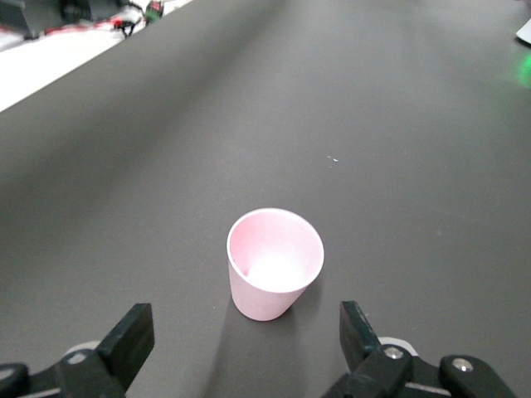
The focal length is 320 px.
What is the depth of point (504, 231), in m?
0.419
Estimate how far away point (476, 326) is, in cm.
32.1
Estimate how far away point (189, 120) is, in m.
0.465
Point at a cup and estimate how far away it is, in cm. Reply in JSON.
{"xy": [274, 262], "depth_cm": 31.6}
